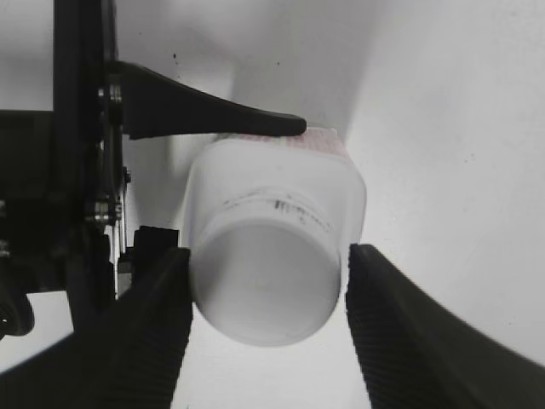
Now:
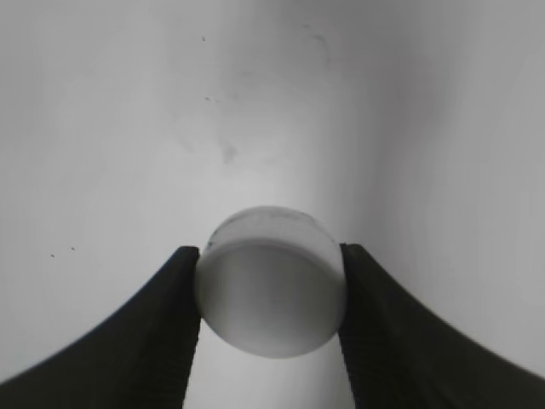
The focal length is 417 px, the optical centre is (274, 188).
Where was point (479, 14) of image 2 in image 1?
out of view
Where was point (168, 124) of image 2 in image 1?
out of view
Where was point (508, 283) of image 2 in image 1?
out of view
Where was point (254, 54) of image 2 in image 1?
out of view
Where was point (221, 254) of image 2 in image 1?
moved
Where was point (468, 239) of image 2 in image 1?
out of view
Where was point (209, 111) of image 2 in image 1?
out of view
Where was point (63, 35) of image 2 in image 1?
[490, 107]
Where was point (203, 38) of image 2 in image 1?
out of view
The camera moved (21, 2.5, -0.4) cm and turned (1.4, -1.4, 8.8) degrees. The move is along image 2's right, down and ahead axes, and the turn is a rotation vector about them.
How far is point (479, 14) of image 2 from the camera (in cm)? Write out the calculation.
Match in image 1: out of view, so can't triangulate
Depth by eye ≈ 20.3 cm
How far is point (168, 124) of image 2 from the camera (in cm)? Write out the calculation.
Match in image 1: out of view, so can't triangulate
Depth by eye ≈ 22.3 cm
